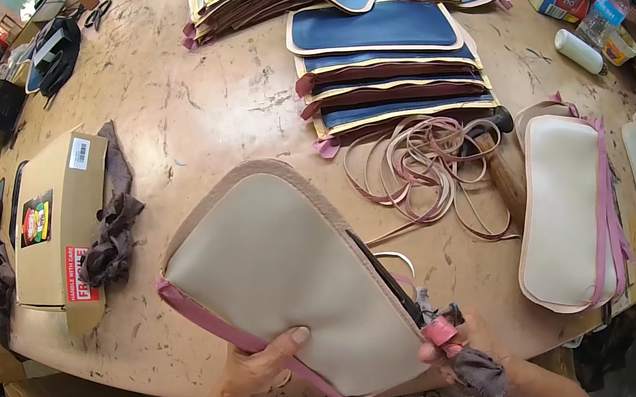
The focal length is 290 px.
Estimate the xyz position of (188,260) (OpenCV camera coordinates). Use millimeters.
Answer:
(-81, 38, 165)

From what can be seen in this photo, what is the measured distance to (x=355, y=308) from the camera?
0.641 ft

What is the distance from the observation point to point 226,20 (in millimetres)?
369

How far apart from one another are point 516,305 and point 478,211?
11.7 cm

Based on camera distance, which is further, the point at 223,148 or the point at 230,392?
the point at 223,148

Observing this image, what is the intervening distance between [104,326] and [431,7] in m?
0.663

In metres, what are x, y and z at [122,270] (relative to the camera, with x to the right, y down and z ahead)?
(-0.246, 0.084, 0.294)

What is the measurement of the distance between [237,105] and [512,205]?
0.349 meters

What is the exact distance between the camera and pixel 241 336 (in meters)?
0.187

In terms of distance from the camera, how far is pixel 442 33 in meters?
0.306

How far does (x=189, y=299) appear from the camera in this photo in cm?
16.6

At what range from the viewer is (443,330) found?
15.9 centimetres

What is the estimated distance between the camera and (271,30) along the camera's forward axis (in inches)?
14.78

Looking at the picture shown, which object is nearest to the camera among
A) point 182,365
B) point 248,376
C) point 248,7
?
point 248,376

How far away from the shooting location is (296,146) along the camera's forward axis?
328 millimetres

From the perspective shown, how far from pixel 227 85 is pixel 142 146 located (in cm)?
15.2

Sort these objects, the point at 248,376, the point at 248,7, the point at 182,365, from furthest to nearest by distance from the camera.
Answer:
1. the point at 248,7
2. the point at 182,365
3. the point at 248,376

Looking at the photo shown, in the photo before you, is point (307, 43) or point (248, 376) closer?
point (248, 376)

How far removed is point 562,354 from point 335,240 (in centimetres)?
97.0

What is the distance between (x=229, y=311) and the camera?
185mm

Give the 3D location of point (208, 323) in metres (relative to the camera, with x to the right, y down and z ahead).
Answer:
(-0.076, 0.085, 0.176)

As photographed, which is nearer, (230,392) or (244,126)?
(230,392)

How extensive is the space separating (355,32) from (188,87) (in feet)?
0.808
